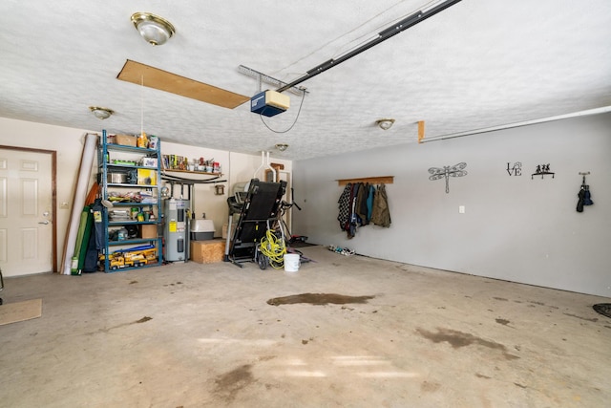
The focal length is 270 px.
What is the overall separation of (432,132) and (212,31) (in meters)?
4.09

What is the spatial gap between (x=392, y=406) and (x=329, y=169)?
5.99m

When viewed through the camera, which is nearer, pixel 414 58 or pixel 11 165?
pixel 414 58

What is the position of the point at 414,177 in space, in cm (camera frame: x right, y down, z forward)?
(224, -55, 559)

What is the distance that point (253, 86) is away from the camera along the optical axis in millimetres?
2990

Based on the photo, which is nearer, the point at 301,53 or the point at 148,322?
the point at 301,53

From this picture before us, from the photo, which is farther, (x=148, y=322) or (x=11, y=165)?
(x=11, y=165)

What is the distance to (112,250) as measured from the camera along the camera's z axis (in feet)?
16.4

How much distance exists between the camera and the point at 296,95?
3158 millimetres

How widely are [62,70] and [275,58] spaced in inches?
85.1

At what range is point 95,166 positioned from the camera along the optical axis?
508 centimetres

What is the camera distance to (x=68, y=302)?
3279 millimetres

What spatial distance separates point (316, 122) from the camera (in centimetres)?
428

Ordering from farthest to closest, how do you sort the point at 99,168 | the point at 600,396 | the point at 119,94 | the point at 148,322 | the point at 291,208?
the point at 291,208 > the point at 99,168 > the point at 119,94 > the point at 148,322 > the point at 600,396

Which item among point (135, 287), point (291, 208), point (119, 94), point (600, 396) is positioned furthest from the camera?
point (291, 208)

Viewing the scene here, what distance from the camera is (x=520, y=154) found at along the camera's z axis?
4336 millimetres

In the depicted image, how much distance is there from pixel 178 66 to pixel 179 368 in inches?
102

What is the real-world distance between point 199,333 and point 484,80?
12.5 ft

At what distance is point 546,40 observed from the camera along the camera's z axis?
83.5 inches

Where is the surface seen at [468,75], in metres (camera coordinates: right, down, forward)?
(1.64, -1.29, 2.74)

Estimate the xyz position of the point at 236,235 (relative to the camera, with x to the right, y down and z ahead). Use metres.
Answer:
(-1.32, 0.60, 5.22)

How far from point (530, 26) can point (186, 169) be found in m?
5.89

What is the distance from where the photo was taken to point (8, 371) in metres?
1.96
